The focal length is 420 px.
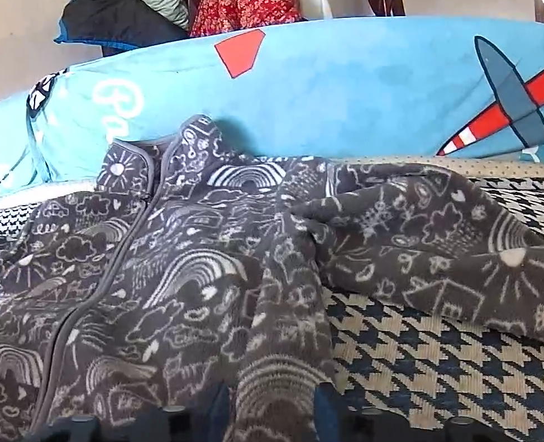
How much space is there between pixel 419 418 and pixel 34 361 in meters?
0.25

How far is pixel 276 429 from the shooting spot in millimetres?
156

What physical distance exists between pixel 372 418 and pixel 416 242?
0.737ft

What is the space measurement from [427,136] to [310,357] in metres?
0.31

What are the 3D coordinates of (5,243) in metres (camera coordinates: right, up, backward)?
(-0.314, -0.015, -0.421)

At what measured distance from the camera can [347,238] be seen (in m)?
0.29

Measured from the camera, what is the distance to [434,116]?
40.6cm

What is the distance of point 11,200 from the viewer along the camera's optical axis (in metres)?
0.58

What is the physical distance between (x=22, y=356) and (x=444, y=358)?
0.910 feet

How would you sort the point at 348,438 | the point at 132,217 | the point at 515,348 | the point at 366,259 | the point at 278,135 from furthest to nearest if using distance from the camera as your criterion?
1. the point at 278,135
2. the point at 132,217
3. the point at 366,259
4. the point at 515,348
5. the point at 348,438

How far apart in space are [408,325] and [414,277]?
29mm

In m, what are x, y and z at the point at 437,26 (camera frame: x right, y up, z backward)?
(0.174, 0.215, -0.389)

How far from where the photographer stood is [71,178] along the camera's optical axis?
560 mm

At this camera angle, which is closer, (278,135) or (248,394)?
(248,394)

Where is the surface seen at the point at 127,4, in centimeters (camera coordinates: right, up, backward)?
(-54.3, 86.4, -139.4)

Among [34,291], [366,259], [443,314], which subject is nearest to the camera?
[443,314]

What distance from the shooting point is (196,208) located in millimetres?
366

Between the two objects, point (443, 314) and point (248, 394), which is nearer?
point (248, 394)

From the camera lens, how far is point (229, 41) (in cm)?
46.4

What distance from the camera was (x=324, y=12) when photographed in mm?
1574

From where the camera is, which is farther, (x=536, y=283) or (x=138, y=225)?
(x=138, y=225)

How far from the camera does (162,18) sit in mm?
1442

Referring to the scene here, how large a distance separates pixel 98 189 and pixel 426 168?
347mm
